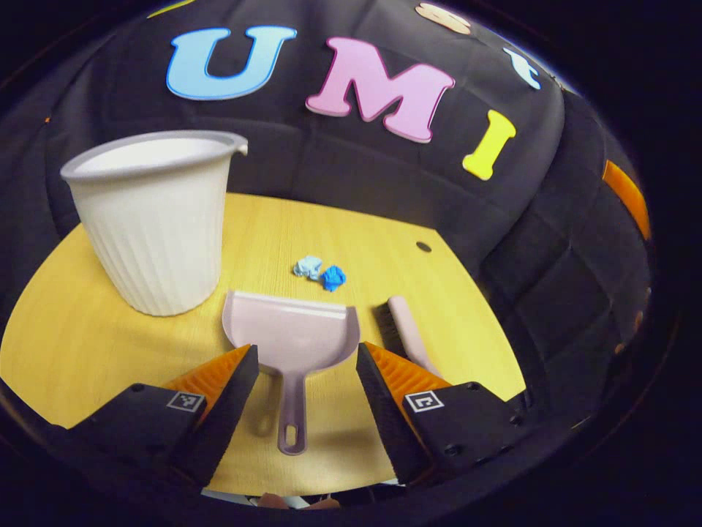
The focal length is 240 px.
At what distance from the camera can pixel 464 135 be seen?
546 mm

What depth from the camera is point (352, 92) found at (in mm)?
409

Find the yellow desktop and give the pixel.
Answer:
(77, 345)

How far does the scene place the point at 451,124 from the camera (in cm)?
51.5

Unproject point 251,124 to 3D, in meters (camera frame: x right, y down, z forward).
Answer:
(-0.207, -0.368, 0.415)

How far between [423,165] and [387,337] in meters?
0.524

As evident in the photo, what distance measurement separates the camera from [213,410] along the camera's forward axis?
0.065 meters

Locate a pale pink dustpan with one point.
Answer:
(292,341)

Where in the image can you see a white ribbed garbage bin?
[154,224]

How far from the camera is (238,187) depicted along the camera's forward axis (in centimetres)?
52.2

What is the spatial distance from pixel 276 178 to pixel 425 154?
1.366 ft

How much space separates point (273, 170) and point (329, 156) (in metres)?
0.146

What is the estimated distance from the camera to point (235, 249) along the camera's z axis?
1.423 ft

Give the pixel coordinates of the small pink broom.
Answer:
(406, 334)

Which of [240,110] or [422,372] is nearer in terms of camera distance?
[422,372]

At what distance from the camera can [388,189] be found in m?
0.631

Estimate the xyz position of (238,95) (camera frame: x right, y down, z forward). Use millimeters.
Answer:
(-221, -434, 347)

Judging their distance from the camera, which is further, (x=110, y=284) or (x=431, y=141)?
(x=431, y=141)

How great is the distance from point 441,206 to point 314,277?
0.516 meters

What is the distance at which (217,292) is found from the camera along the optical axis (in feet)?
1.115
